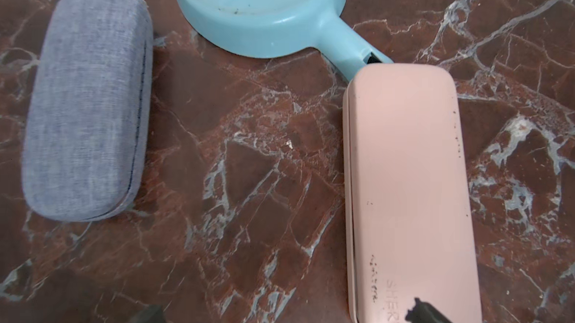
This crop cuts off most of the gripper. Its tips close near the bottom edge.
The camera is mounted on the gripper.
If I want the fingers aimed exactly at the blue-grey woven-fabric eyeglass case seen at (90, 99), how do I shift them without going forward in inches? Left by 4.8in; up by 2.4in.
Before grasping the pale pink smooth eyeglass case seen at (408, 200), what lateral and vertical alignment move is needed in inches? Right by 2.8in; up by 0.4in.
